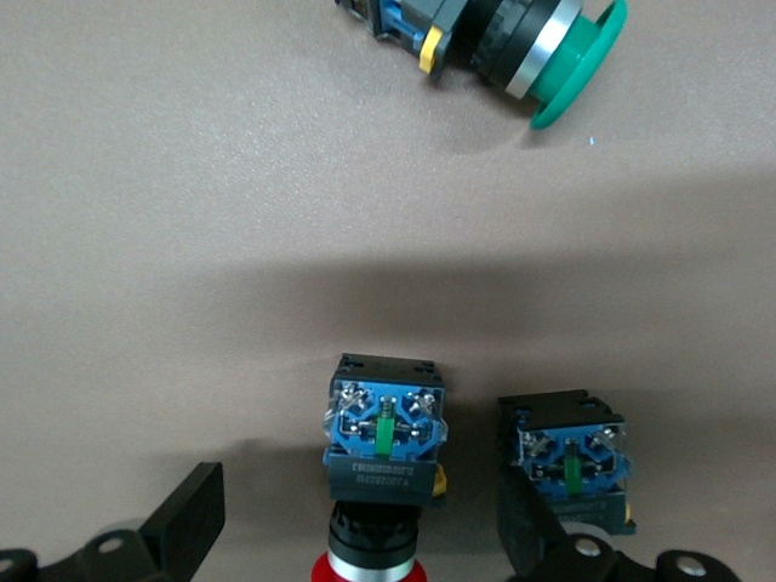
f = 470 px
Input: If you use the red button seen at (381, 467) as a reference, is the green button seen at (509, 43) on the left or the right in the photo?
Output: right
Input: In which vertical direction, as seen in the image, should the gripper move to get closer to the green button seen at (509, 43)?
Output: up
